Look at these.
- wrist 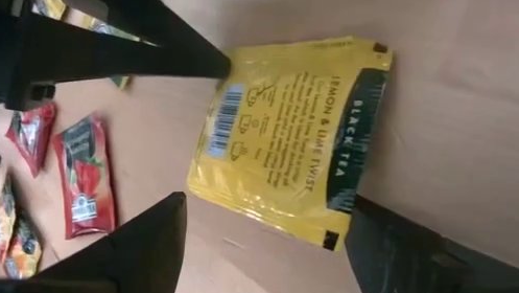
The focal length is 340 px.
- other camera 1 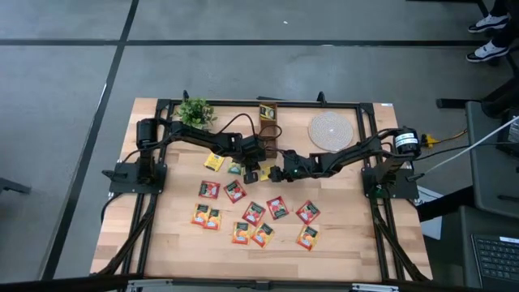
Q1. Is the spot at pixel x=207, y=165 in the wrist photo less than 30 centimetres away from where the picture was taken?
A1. yes

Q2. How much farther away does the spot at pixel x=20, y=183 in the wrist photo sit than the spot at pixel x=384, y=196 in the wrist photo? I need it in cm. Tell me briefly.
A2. 18.7 centimetres behind.

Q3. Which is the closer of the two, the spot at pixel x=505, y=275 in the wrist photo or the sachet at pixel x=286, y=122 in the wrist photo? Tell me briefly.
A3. That's the spot at pixel x=505, y=275 in the wrist photo.

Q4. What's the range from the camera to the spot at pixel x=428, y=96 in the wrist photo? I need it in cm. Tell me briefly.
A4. Approximately 10.1 centimetres.

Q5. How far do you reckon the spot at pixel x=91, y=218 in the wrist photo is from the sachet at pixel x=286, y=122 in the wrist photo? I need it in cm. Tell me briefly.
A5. Best guess: 15.7 centimetres.

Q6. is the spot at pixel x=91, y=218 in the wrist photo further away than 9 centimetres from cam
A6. yes

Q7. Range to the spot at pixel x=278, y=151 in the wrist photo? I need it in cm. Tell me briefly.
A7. About 11.9 centimetres from the camera.

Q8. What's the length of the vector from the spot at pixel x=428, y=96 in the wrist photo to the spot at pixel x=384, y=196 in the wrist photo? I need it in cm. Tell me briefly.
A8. About 3.2 centimetres apart.

